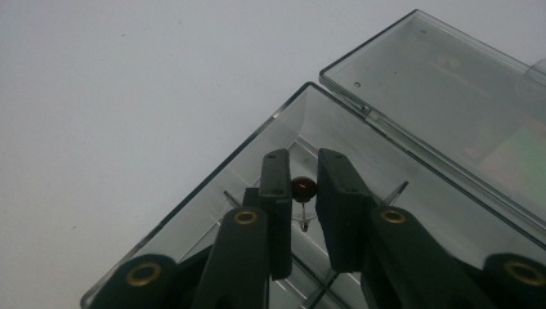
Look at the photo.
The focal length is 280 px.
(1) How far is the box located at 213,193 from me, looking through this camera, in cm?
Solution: 14.9
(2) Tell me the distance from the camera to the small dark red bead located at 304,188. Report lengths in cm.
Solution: 9.7
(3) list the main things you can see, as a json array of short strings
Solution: ["dark gripper fingers", "clear plastic box with open lid", "small dark red-brown round object with a thin stem", "pale surface"]
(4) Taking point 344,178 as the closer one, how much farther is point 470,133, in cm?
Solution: 8.0
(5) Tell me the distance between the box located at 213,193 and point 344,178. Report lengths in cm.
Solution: 8.7
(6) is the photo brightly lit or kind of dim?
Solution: it's kind of dim, with a flat greyish look overall.
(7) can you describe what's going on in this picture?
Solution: a dark two-fingered gripper is reaching over an open, clear plastic box on a plain pale surface. a small round dark red-brown thing with a thin stem shows between the fingers. the box's see-through lid is folded open off to the right.
